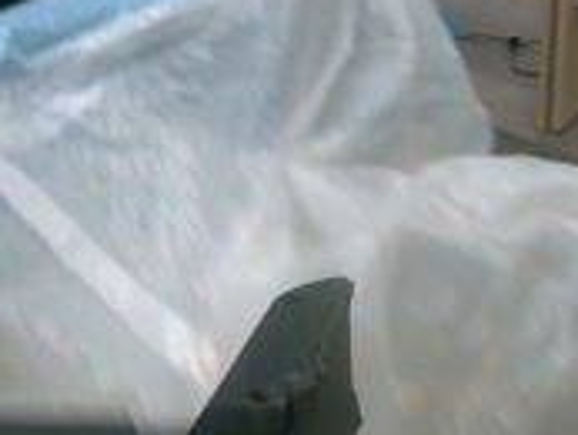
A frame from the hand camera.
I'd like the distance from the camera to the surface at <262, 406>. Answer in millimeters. 73 mm from the camera.
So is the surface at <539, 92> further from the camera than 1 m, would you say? yes
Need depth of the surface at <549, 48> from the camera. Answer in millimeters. Around 1573 mm.
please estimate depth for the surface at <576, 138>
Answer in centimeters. It's about 166.2 cm away.
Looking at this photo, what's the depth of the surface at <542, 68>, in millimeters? Approximately 1615 mm.
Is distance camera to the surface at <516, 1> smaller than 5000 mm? yes
